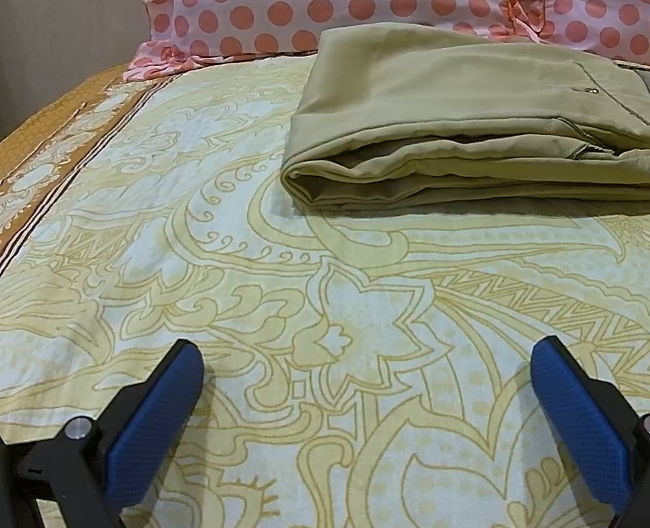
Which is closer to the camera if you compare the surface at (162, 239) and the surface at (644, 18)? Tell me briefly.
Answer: Going with the surface at (162, 239).
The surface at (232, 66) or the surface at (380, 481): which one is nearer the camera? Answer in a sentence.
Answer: The nearer one is the surface at (380, 481).
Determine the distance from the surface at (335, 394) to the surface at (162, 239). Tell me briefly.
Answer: Around 11.2 centimetres.
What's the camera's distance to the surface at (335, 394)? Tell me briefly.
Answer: 11.6 centimetres.
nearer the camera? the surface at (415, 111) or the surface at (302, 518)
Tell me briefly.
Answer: The surface at (302, 518).
